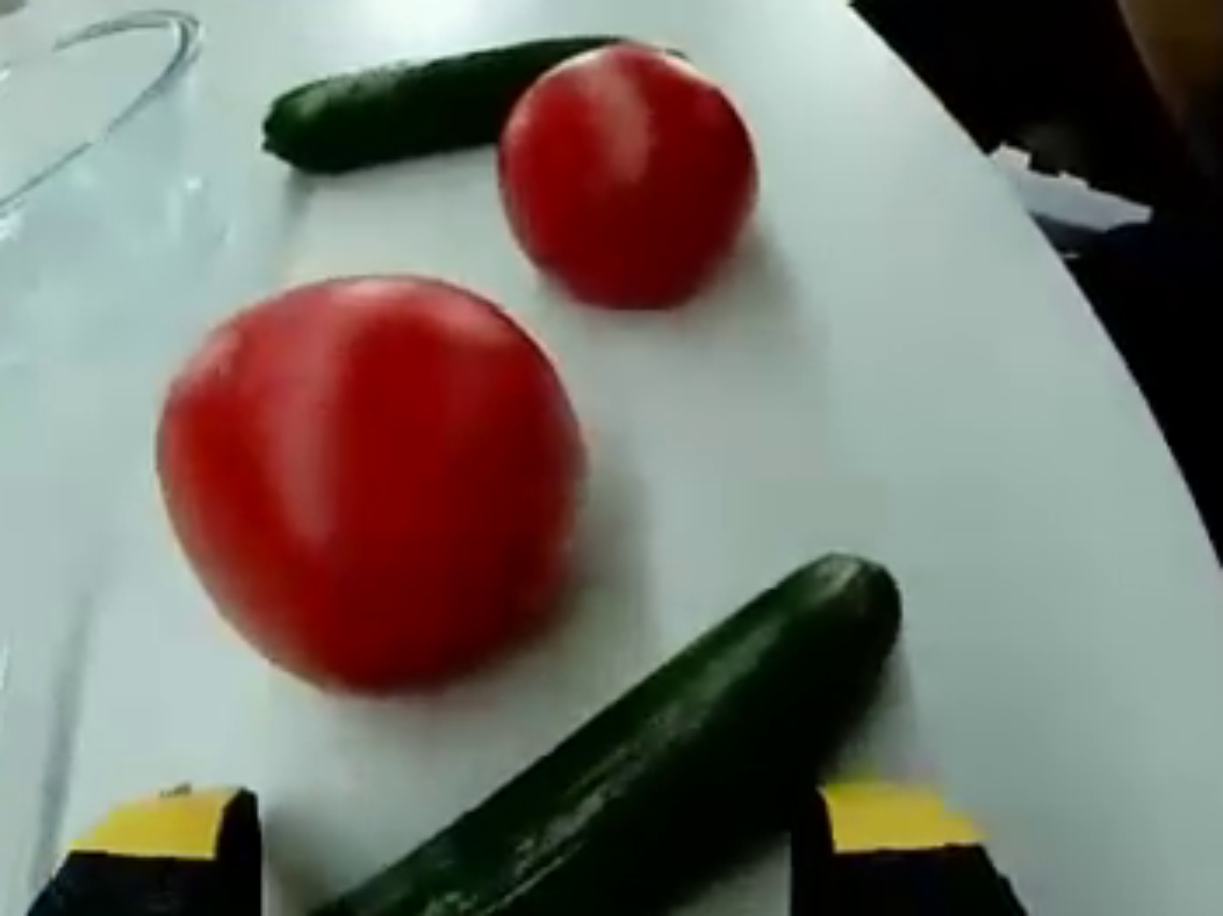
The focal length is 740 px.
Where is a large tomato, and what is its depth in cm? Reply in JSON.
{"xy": [371, 440], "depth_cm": 9.9}
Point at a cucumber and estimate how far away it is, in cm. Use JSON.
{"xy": [688, 778], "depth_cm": 9.8}
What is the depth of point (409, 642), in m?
0.103
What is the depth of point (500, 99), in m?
0.233
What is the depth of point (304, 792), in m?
0.125
